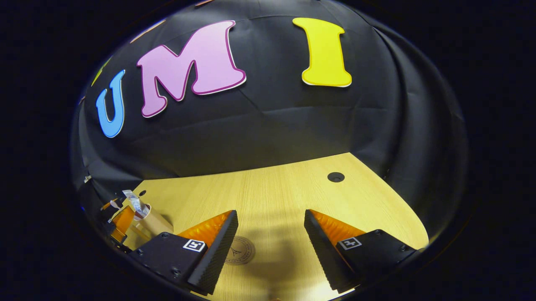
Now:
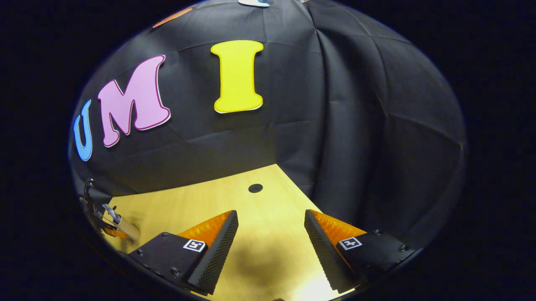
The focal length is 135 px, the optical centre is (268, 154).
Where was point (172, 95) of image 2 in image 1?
[248, 59]
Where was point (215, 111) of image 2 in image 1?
[302, 82]
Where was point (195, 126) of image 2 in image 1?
[275, 96]
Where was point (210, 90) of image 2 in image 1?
[295, 59]
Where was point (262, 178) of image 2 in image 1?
[340, 166]
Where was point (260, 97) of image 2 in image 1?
[349, 75]
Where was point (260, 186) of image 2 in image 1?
[341, 175]
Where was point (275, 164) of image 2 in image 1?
[349, 153]
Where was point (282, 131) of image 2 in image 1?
[364, 117]
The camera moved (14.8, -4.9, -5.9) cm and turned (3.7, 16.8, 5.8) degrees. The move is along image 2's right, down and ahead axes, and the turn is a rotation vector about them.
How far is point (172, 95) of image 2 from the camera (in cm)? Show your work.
Same point in image 1: (248, 59)
Lens distortion: too large to triangulate
Depth: about 30.9 cm
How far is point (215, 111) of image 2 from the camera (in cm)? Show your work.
Same point in image 1: (302, 82)
Lens distortion: too large to triangulate
Depth: about 40.2 cm
